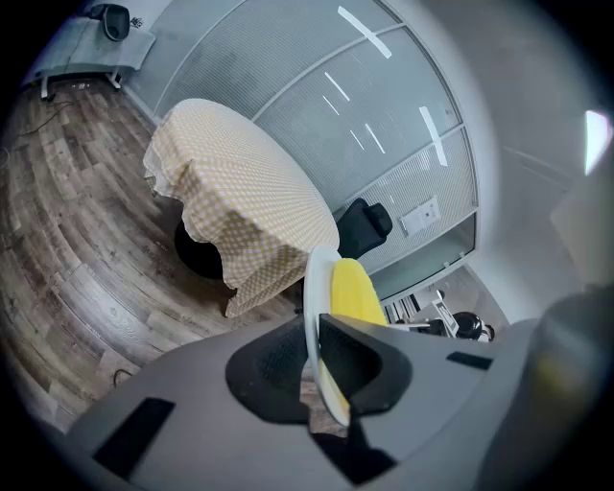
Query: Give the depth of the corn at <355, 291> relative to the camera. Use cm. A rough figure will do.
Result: It's roughly 13 centimeters from the lens.
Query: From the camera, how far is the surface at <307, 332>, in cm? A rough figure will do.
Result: Close to 10 centimeters.
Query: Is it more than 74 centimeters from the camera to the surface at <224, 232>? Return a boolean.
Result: False
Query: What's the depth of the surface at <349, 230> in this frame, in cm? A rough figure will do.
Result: It's 131 centimeters away.
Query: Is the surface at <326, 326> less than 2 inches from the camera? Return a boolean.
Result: False
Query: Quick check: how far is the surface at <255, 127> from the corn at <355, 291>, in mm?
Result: They're about 1100 millimeters apart.
